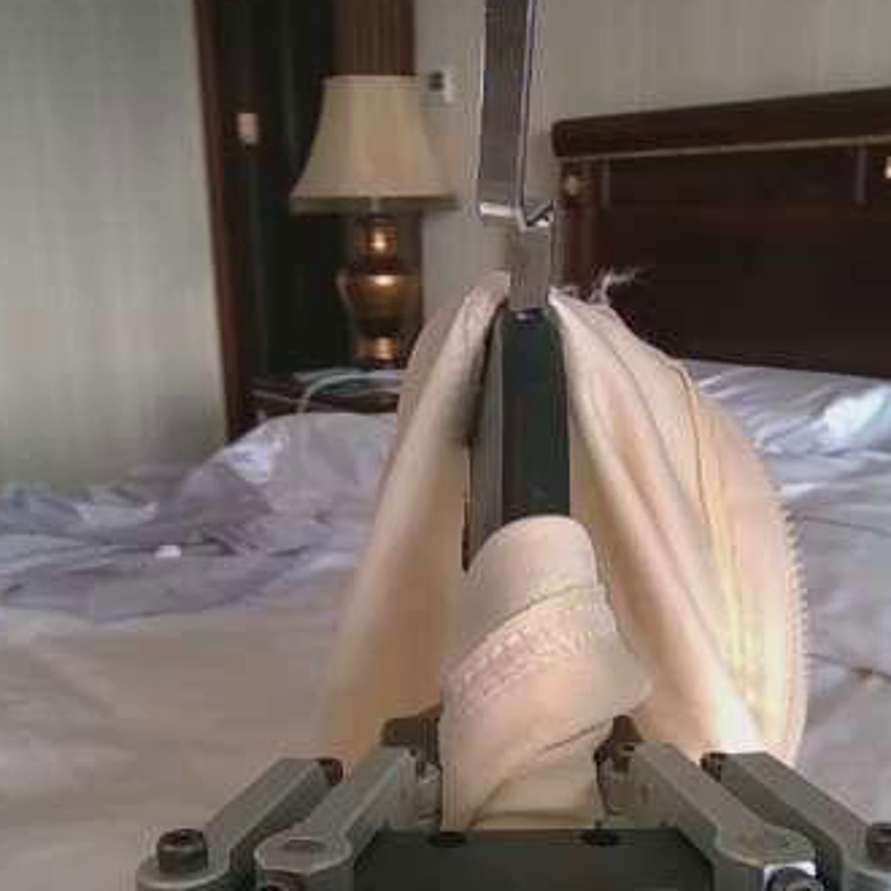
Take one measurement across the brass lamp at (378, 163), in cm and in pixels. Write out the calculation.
Real span ≈ 57.8 cm
Endpoints: (343, 304), (401, 76)
Span in the image = √((401 - 343)² + (304 - 76)²) = 235 px
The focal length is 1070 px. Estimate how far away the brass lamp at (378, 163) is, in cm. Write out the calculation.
Depth = focal length × real span / span in the image = 1070 × 57.8 / 235 = 263.2 cm
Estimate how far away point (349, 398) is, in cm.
249.4
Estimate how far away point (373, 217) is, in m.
2.714
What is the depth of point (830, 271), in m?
2.031
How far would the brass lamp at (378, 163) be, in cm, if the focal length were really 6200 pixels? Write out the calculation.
Depth = focal length × real span / span in the image = 6200 × 57.8 / 235 = 1524.9 cm
